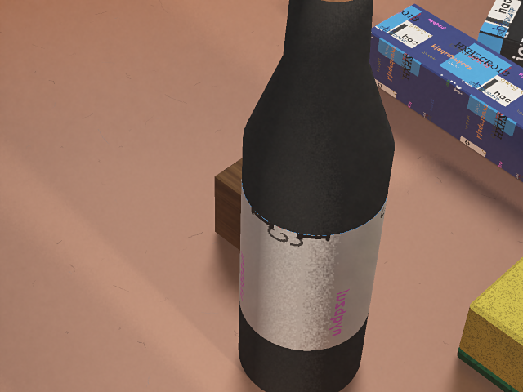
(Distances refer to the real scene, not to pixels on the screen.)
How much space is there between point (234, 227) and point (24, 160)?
13.7 cm

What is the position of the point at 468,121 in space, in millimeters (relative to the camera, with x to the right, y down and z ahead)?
(119, -43, 611)

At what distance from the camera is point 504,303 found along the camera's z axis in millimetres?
488

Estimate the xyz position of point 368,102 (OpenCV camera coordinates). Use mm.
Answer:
(40, -34, 390)

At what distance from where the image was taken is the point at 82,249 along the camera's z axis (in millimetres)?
558

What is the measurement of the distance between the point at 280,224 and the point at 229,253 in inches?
5.81

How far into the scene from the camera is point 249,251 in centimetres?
44.3

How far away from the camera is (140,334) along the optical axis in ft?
1.706

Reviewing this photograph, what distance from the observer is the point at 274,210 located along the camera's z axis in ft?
1.348

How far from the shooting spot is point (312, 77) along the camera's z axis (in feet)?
1.235

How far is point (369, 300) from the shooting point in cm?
47.2

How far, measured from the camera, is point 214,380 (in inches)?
19.76

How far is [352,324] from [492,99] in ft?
0.639

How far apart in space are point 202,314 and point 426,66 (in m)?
0.204

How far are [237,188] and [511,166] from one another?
0.170m

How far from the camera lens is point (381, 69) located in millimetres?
648

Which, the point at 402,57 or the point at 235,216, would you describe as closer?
the point at 235,216

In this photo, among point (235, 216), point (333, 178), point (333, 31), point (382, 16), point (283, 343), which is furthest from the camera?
point (382, 16)

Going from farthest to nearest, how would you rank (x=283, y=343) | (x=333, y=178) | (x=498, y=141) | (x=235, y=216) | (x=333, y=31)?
(x=498, y=141)
(x=235, y=216)
(x=283, y=343)
(x=333, y=178)
(x=333, y=31)

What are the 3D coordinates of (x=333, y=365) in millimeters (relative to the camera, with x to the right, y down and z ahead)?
(33, 77, 480)

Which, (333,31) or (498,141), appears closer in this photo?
(333,31)

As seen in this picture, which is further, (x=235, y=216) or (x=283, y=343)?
(x=235, y=216)

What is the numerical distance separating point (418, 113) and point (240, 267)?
0.220 m
